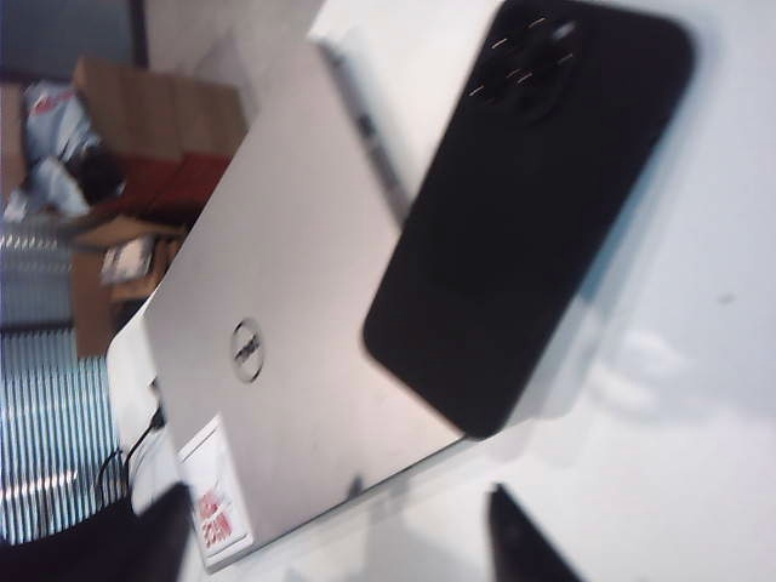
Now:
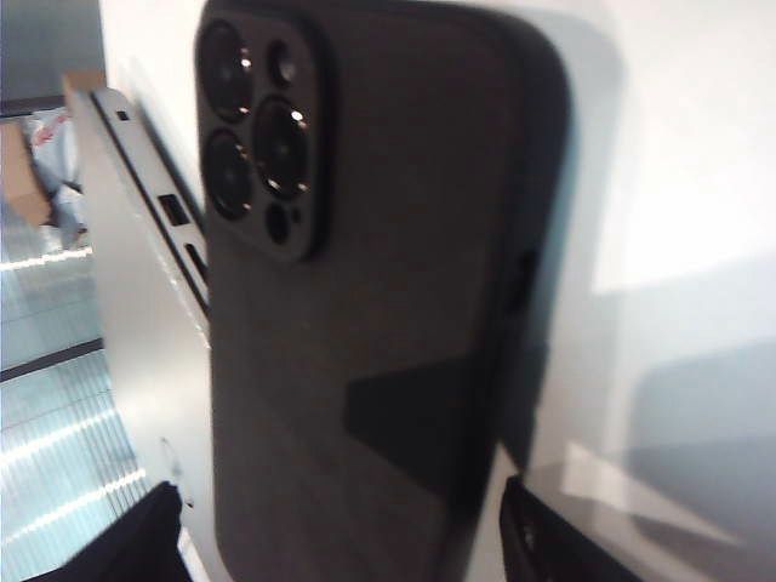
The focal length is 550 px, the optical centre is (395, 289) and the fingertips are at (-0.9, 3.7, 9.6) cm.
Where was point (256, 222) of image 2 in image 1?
[507, 104]
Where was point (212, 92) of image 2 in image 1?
[499, 38]
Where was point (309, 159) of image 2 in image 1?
[564, 74]
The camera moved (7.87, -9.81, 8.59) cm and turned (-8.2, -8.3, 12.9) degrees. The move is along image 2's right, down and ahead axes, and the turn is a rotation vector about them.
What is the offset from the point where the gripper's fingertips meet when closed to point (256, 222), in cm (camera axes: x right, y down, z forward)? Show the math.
In image 1: (507, 104)
Lens distortion: small
With the camera's turn undone = (507, 104) rotated by (8.2, 8.3, -12.9) degrees = (544, -30)
Disparity in x = 544 − 256 = 288 px
Pixels from centre = 544 − 395 = 149 px
Depth = (focal length × move right − pixels from centre × move ahead) ÷ disparity = (550 × 7.87 − 149 × 8.59) ÷ 288 = (4328.5 − 1279.91) ÷ 288 = 3048.59 ÷ 288 = 10.6 cm
Right of the camera = (x − centre x) × depth ÷ focal length = (256 − 395) × 10.6 ÷ 550 = -2.7 cm
Down from the camera = (y − centre y) × depth ÷ focal length = (222 − 289) × 10.6 ÷ 550 = -1.3 cm
From the fingertips = (right, down, depth) − fingertips = (-2.7, -1.3, 10.6) − (-0.9, 3.7, 9.6) = (-1.8, -5.0, 1.0) cm
Between the fingers? no
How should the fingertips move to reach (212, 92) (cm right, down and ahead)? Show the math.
In image 1: (499, 38)
Lens distortion: small
With the camera's turn undone = (499, 38) rotated by (8.2, 8.3, -12.9) degrees = (520, -104)
Disparity in x = 520 − 212 = 308 px
Pixels from centre = 520 − 395 = 125 px
Depth = (focal length × move right − pixels from centre × move ahead) ÷ disparity = (550 × 7.87 − 125 × 8.59) ÷ 308 = (4328.5 − 1073.75) ÷ 308 = 3254.75 ÷ 308 = 10.6 cm
Right of the camera = (x − centre x) × depth ÷ focal length = (212 − 395) × 10.6 ÷ 550 = -3.5 cm
Down from the camera = (y − centre y) × depth ÷ focal length = (92 − 289) × 10.6 ÷ 550 = -3.8 cm
From the fingertips = (right, down, depth) − fingertips = (-3.5, -3.8, 10.6) − (-0.9, 3.7, 9.6) = (-2.6, -7.5, 1.0) cm
Between the fingers? no
